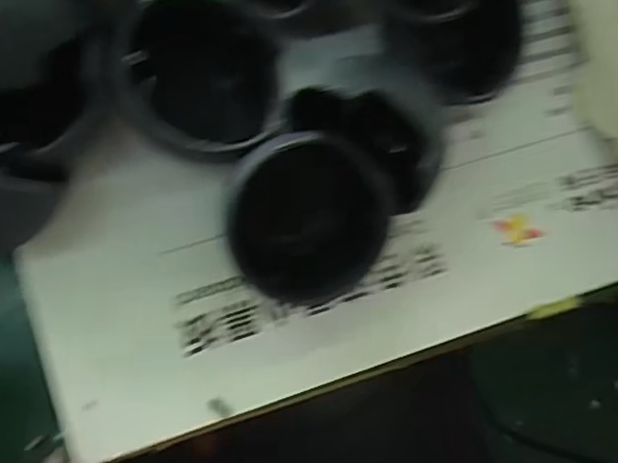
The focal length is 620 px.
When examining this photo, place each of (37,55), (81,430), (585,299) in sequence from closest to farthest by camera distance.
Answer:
1. (37,55)
2. (81,430)
3. (585,299)

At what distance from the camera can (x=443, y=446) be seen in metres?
0.435

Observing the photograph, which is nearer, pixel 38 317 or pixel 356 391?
pixel 38 317

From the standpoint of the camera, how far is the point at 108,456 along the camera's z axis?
0.226 meters

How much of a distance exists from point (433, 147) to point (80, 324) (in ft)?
0.471

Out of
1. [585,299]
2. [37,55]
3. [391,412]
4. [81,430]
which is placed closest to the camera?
[37,55]

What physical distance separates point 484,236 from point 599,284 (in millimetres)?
52

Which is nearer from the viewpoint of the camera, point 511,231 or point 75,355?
point 75,355

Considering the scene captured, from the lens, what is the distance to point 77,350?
228mm

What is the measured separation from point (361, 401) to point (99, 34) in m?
0.322

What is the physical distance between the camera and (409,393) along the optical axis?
441 millimetres

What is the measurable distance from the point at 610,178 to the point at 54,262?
0.760 feet

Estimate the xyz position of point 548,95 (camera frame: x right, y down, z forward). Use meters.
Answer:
(0.105, -0.059, 0.269)

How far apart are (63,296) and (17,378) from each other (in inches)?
1.33

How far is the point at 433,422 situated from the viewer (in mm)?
438

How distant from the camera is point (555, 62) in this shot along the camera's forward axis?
267mm

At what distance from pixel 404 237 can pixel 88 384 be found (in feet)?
0.445

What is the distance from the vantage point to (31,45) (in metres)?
0.187

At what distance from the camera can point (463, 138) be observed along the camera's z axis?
0.265 metres

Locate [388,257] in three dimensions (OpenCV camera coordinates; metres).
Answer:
(0.033, 0.011, 0.253)

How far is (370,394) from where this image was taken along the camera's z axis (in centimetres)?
44.0

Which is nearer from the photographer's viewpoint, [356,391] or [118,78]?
[118,78]

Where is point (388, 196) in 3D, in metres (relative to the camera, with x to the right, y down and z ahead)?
(0.029, -0.013, 0.221)
